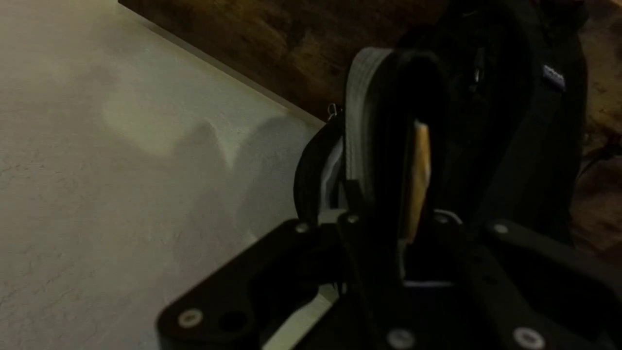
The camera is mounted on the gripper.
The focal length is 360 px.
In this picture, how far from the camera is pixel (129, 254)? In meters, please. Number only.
0.327
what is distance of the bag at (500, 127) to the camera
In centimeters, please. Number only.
32.8
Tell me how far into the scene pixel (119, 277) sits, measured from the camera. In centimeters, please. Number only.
30.8
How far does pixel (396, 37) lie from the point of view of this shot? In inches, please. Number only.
21.1
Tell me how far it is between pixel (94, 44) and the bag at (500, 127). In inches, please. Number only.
22.2
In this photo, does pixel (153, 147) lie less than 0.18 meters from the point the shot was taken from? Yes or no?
no
